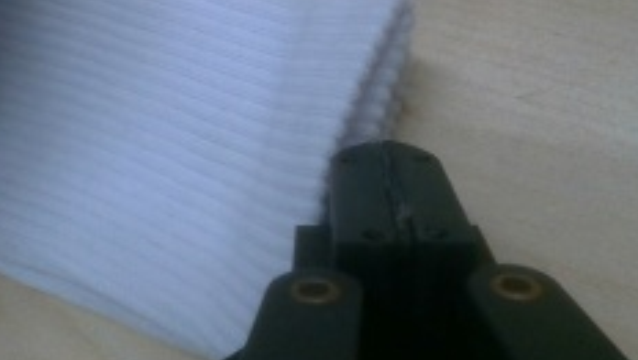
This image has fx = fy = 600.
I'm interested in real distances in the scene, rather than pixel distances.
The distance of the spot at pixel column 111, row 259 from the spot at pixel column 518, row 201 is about 0.077m.
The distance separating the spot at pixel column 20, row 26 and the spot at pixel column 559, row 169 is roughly 0.127m.
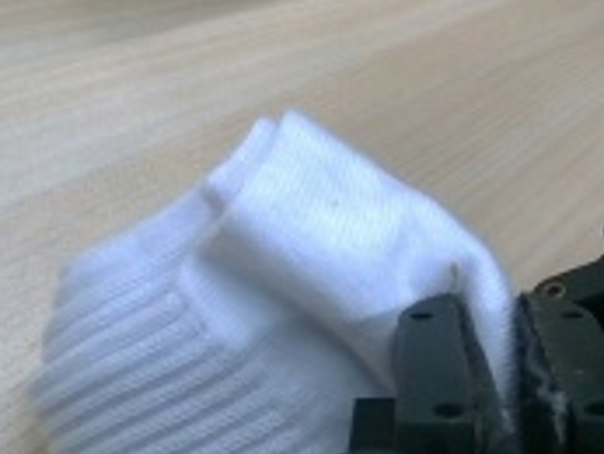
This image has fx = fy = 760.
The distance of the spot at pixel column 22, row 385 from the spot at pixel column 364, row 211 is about 0.082m.
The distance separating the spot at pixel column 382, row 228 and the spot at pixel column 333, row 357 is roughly 0.017m.
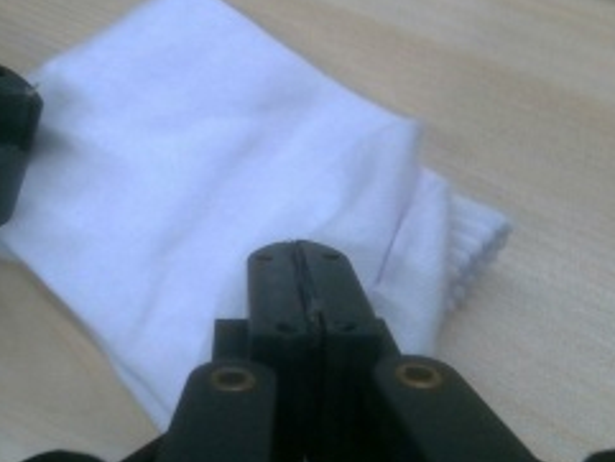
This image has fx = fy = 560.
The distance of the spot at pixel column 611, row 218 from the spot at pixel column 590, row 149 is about 0.018m.
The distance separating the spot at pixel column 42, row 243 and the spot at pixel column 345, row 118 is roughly 0.075m.
